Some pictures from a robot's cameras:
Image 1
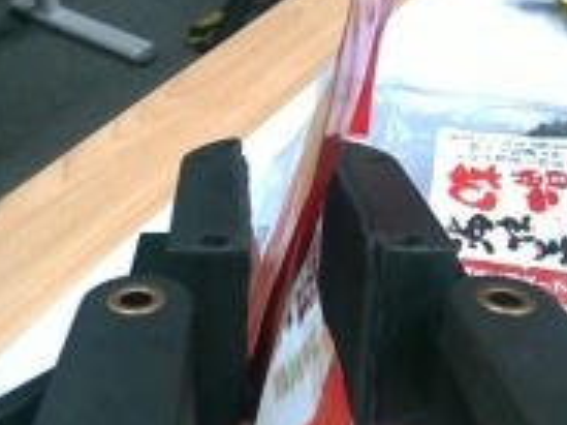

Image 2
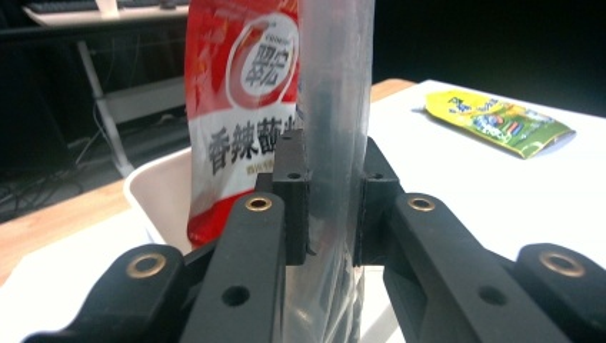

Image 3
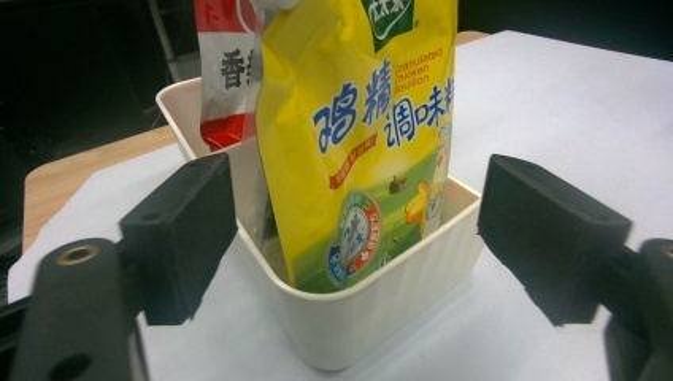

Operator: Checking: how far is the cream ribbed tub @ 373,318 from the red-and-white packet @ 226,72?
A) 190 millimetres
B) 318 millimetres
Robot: A) 190 millimetres
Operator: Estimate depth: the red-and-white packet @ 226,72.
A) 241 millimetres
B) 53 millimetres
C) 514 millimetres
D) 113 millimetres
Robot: A) 241 millimetres
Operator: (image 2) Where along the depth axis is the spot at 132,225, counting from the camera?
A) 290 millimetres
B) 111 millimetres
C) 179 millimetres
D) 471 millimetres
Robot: A) 290 millimetres
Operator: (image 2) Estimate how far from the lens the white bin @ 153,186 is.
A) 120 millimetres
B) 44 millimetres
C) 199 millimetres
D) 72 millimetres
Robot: C) 199 millimetres
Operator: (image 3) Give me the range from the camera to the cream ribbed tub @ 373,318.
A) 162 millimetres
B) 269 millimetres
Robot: A) 162 millimetres
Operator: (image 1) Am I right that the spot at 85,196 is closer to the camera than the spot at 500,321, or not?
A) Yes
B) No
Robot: B) No
